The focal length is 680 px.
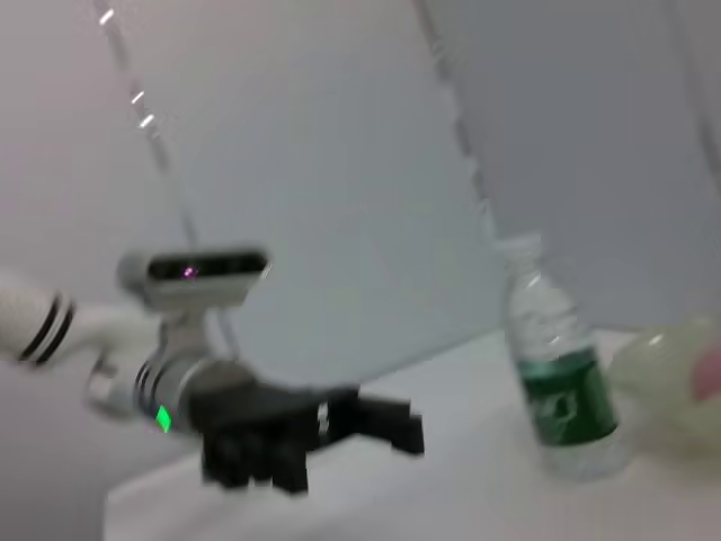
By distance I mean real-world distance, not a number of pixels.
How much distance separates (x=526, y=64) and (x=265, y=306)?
434mm

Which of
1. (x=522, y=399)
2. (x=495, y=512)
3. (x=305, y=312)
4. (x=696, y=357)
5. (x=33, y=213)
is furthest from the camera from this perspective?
(x=305, y=312)

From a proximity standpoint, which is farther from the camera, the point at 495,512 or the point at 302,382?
the point at 302,382

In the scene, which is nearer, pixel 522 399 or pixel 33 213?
pixel 522 399

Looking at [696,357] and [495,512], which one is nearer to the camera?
[495,512]

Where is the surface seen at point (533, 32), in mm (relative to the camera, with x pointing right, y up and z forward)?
(182, 264, 756)

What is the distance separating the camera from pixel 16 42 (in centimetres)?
78.5

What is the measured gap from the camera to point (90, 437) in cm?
81.1

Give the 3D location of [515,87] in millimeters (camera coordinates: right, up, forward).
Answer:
(176, 222, 822)

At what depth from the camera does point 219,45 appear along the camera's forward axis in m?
0.86

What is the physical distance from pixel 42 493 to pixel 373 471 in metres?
0.43

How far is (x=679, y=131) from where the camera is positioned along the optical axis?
627 millimetres

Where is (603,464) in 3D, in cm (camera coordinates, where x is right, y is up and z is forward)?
(16.4, -13.4, 48.0)

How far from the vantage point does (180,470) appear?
2.607ft

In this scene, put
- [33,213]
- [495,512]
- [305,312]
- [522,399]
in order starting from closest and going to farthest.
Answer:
[495,512], [522,399], [33,213], [305,312]

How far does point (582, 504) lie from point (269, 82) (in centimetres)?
64.3

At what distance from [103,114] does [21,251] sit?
0.18 metres

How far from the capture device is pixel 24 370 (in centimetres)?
78.0

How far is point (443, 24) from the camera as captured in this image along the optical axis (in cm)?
91.5

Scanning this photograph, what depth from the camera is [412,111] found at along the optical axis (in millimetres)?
949

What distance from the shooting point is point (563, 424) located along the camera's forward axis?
0.48 meters

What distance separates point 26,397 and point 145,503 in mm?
198

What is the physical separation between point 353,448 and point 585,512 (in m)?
0.29
